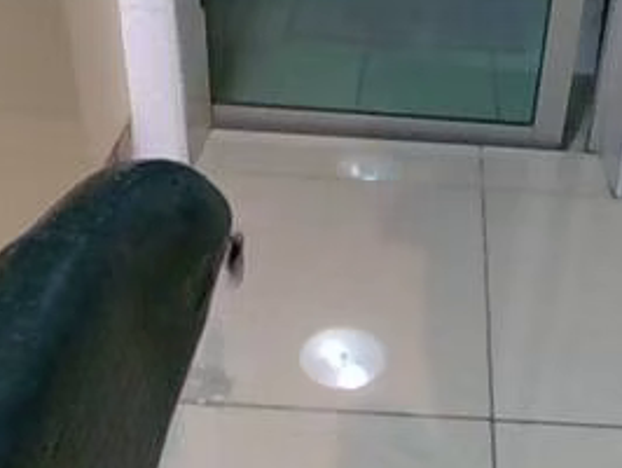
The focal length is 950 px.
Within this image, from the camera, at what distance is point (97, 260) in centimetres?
7.9

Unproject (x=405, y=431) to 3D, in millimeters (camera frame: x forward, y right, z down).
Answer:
(1046, 105, 211)

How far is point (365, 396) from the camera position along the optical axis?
1.083 metres

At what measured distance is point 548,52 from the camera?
4.371 feet

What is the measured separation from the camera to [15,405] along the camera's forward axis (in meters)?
0.066

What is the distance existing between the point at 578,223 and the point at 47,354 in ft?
4.296

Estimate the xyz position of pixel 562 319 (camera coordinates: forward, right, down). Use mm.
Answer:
(1164, 314, 106)

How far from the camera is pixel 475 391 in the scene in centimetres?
107.4

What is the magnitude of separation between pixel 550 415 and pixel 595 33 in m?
0.584

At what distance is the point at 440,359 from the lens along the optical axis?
3.658 ft

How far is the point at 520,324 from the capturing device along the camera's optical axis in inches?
45.74

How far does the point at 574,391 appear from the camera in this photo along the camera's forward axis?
1070 mm

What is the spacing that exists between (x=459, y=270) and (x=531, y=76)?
35.3 cm

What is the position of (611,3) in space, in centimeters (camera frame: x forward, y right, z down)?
(126.9, 42.3, -32.4)

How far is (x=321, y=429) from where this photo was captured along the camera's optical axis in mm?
1058
